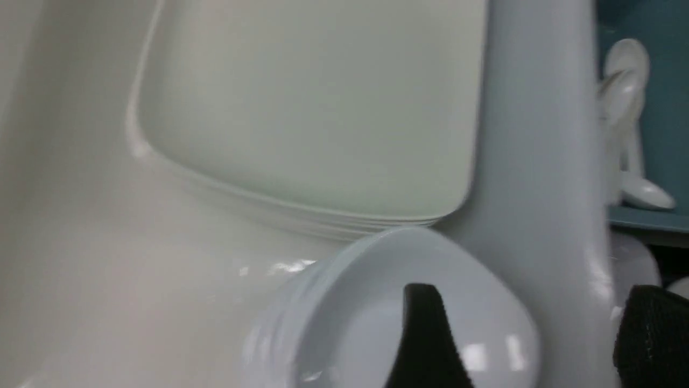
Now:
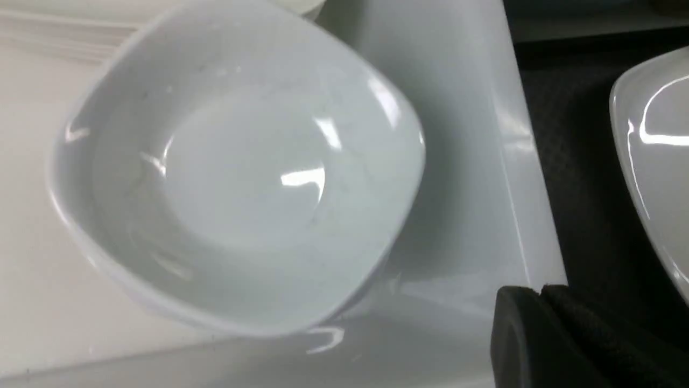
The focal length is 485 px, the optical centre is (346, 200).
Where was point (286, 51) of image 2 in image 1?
[458, 268]
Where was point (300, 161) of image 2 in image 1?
hidden
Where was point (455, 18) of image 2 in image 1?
[581, 257]
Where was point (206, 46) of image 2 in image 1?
[402, 257]
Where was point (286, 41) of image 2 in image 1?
[459, 261]
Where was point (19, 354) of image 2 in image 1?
out of view
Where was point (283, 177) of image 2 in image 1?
hidden
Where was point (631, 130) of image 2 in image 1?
hidden
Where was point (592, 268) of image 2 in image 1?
out of view
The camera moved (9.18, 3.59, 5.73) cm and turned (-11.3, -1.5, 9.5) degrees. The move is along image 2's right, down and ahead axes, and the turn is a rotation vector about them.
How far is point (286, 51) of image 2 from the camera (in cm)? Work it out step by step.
Match in image 1: (458, 268)
Lens distortion: small
With the camera's turn undone = (458, 268) rotated by (11.3, 1.5, -9.5) degrees = (473, 152)
Parallax in x = 473 − 286 = 187 px
Pixels from centre = 473 − 346 = 127 px
Depth = (focal length × move right − pixels from centre × move ahead) ÷ parallax = (485 × 9.18 − 127 × 5.73) ÷ 187 = (4452.3 − 727.71) ÷ 187 = 3724.59 ÷ 187 = 19.9 cm
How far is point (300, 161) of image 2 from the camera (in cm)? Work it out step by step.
Match in image 1: hidden, so can't triangulate
Depth by eye ≈ 21.2 cm
